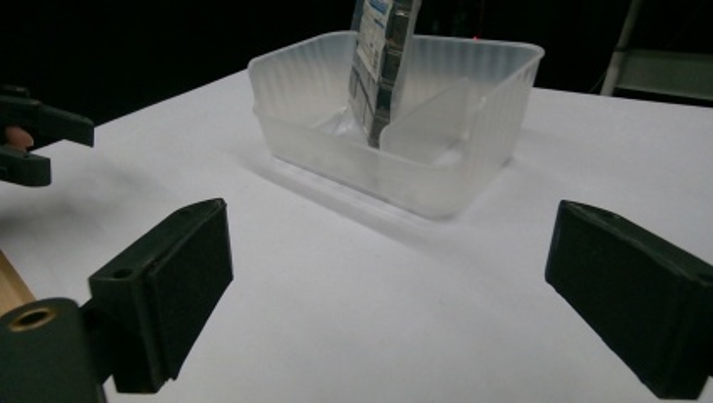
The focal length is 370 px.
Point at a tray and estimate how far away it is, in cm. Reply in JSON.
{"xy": [495, 108], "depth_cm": 24.1}
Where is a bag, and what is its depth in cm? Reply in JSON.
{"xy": [382, 51], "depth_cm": 26.9}
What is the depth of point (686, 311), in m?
0.063
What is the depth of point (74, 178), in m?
0.387
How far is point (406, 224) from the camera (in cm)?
27.3
